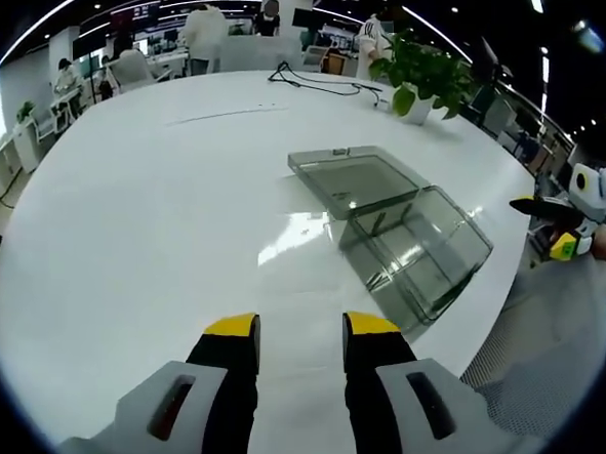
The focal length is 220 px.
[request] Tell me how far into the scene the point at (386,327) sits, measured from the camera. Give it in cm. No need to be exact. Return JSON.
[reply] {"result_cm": 9}
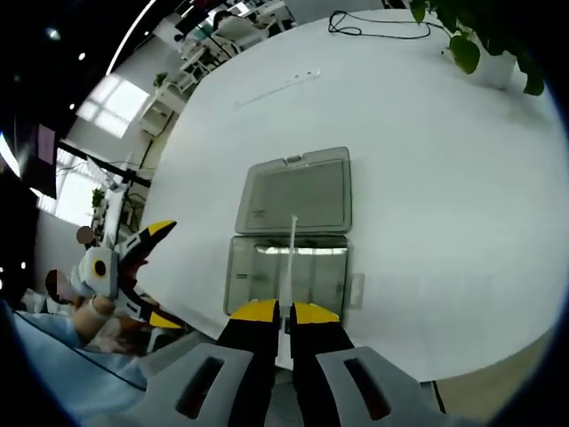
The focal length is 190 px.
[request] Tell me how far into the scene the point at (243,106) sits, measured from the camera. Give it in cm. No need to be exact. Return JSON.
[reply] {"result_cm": 46}
